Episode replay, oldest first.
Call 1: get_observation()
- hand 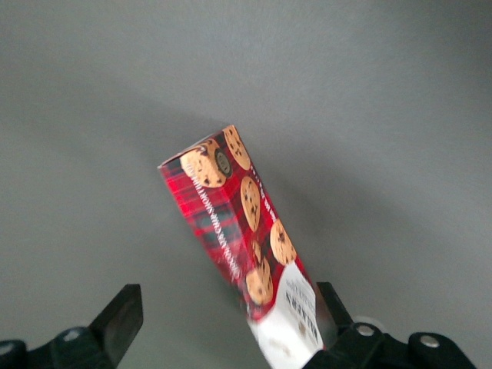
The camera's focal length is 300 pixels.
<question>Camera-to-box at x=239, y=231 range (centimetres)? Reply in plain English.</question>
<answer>The z-distance from the camera to the box at x=239, y=231 is 23.9 centimetres.</answer>
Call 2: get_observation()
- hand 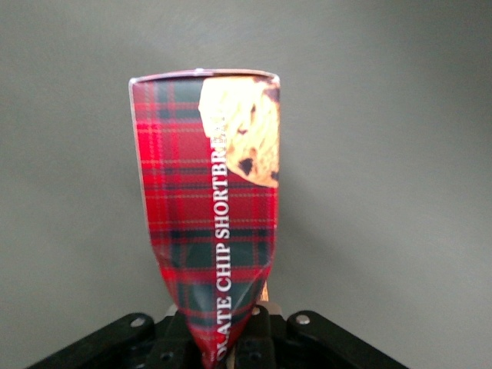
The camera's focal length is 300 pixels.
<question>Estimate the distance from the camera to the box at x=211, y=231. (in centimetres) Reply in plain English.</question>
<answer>The distance from the camera to the box at x=211, y=231 is 8.0 centimetres.</answer>
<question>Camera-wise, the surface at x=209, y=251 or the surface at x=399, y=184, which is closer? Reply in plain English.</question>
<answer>In the depth comparison of the surface at x=209, y=251 and the surface at x=399, y=184, the closer one is the surface at x=209, y=251.</answer>
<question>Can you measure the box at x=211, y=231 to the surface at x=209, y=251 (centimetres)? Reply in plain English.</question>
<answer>The 3D distance between the box at x=211, y=231 and the surface at x=209, y=251 comes to 0.5 centimetres.</answer>
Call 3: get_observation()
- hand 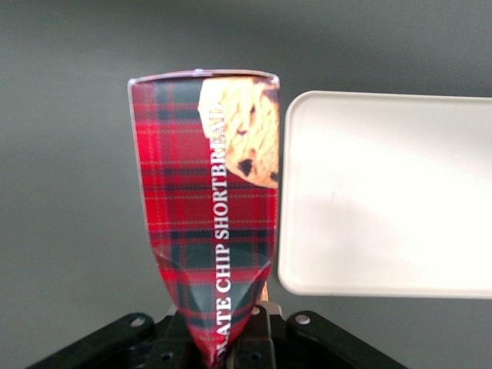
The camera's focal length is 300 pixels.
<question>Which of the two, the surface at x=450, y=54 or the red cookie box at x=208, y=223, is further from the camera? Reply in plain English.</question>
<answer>Of the surface at x=450, y=54 and the red cookie box at x=208, y=223, the more distant from the viewpoint is the surface at x=450, y=54.</answer>
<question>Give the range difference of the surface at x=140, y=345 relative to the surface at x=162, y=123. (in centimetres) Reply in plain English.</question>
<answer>Seen from the camera, the surface at x=140, y=345 lies further off than the surface at x=162, y=123 by about 2.9 centimetres.</answer>
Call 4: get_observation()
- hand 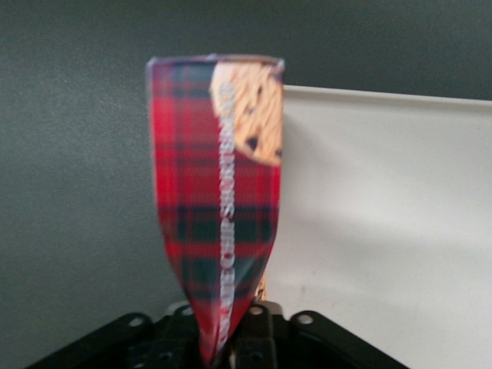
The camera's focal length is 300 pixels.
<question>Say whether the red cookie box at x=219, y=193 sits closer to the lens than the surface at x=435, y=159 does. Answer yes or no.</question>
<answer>yes</answer>
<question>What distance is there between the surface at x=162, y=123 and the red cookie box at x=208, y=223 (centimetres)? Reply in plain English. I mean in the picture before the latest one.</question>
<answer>distance from the surface at x=162, y=123 to the red cookie box at x=208, y=223 is roughly 2.8 centimetres</answer>
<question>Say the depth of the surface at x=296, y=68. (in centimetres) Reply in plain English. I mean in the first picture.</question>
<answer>The depth of the surface at x=296, y=68 is 28.4 centimetres.</answer>
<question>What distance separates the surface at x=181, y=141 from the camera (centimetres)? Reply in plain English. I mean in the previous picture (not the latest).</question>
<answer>From the look of it, the surface at x=181, y=141 is 7.6 centimetres from the camera.</answer>
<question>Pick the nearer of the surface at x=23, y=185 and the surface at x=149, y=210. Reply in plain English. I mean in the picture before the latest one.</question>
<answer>In the depth comparison of the surface at x=23, y=185 and the surface at x=149, y=210, the closer one is the surface at x=149, y=210.</answer>
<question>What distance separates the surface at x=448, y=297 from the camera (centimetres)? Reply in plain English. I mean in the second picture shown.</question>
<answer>The camera is separated from the surface at x=448, y=297 by 26.1 centimetres.</answer>
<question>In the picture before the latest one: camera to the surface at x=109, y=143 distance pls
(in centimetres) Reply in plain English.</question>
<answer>The z-distance from the camera to the surface at x=109, y=143 is 40.2 centimetres.</answer>
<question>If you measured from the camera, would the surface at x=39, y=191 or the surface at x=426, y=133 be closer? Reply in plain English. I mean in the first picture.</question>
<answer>Comparing the surface at x=39, y=191 with the surface at x=426, y=133, the nearer to the camera is the surface at x=426, y=133.</answer>
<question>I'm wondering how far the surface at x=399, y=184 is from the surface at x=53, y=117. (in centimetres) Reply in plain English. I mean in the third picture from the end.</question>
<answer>The 3D distance between the surface at x=53, y=117 and the surface at x=399, y=184 comes to 28.0 centimetres.</answer>
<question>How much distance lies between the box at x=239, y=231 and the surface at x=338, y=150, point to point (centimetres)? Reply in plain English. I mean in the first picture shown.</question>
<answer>Measured in 3D, the distance from the box at x=239, y=231 to the surface at x=338, y=150 is 13.7 centimetres.</answer>
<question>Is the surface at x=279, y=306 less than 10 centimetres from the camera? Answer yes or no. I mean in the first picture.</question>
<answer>no</answer>
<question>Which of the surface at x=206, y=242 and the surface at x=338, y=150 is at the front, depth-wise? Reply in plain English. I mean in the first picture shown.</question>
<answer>The surface at x=206, y=242 and the surface at x=338, y=150 differ in depth, and the closer of them is the surface at x=206, y=242.</answer>
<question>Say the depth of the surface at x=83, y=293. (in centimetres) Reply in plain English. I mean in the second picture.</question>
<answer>Along the camera's viewing axis, the surface at x=83, y=293 is 25.6 centimetres out.</answer>
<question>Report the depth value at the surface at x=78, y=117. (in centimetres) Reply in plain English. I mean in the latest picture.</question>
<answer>The distance from the camera to the surface at x=78, y=117 is 19.2 centimetres.</answer>
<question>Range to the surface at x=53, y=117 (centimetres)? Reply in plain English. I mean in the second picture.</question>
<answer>The surface at x=53, y=117 lies at roughly 23.0 centimetres from the camera.</answer>
